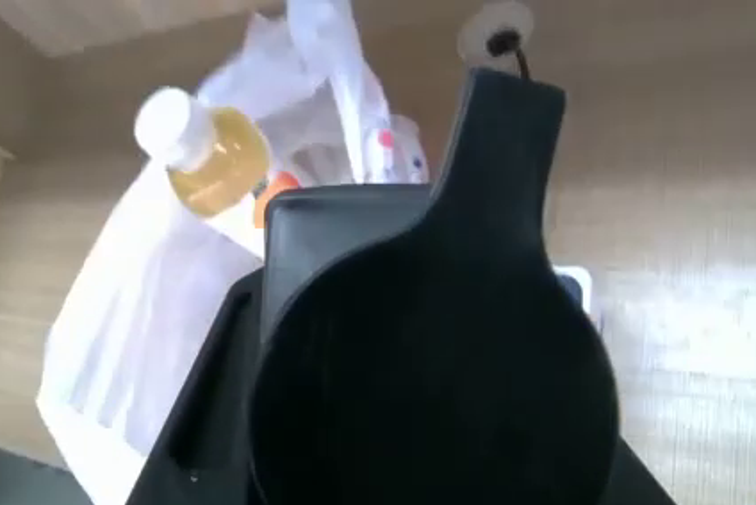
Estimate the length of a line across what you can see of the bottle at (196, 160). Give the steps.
Actual span: about 5.6 cm
Edge pixels: (182, 200), (217, 107)
Span in pixels = sqrt((217 - 182)^2 + (200 - 107)^2) = 99 px
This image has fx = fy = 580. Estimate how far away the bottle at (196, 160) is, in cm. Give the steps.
Depth = focal length * actual span / span in pixels = 580 * 5.6 / 99 = 32.8 cm
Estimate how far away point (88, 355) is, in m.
0.430
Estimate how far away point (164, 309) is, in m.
0.498
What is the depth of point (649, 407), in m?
0.330
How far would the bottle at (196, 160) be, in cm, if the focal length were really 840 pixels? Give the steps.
Depth = focal length * actual span / span in pixels = 840 * 5.6 / 99 = 47.5 cm
